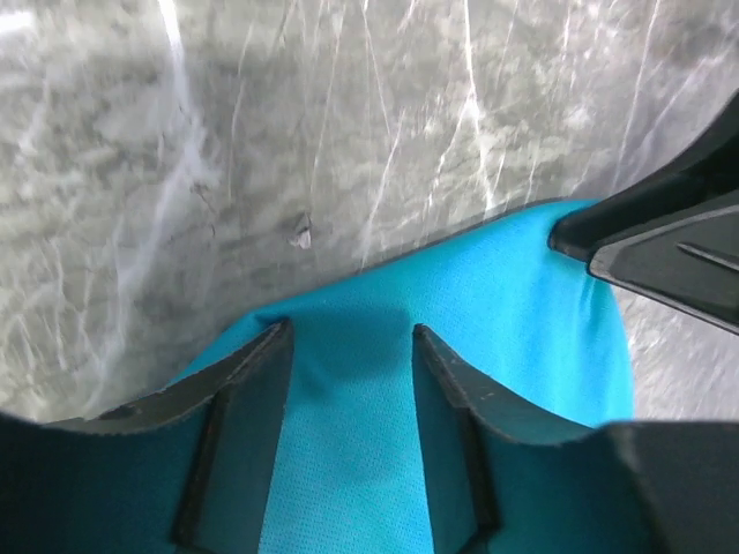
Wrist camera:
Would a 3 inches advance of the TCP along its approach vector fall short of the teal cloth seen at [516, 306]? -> no
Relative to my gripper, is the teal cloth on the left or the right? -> right
